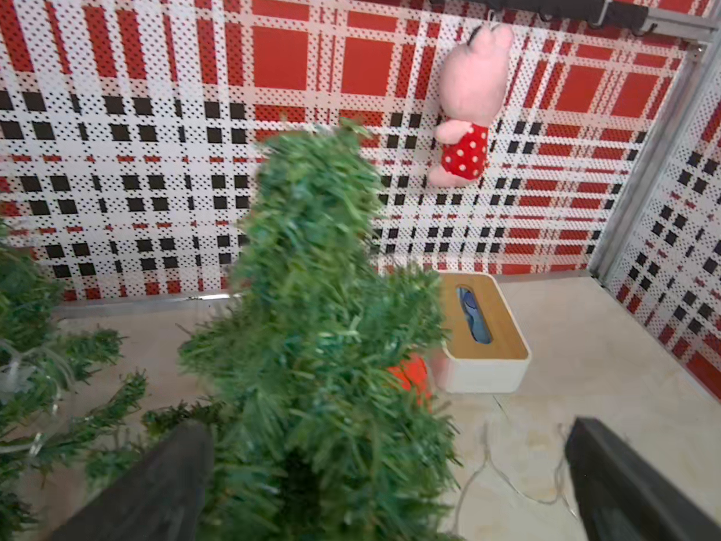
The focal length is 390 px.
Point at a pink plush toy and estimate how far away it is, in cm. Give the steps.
Location: (475, 65)
Edge pixels: (441, 101), (500, 109)
Size in the image = √((500 − 441)² + (109 − 101)²) = 60 px
Real size ≈ 7.9 cm
Depth = focal length × real size / size in the image = 390 × 7.9 / 60 = 51.4 cm
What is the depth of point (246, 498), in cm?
17.3
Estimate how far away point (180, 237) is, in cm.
59.9
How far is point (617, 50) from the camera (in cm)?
62.4
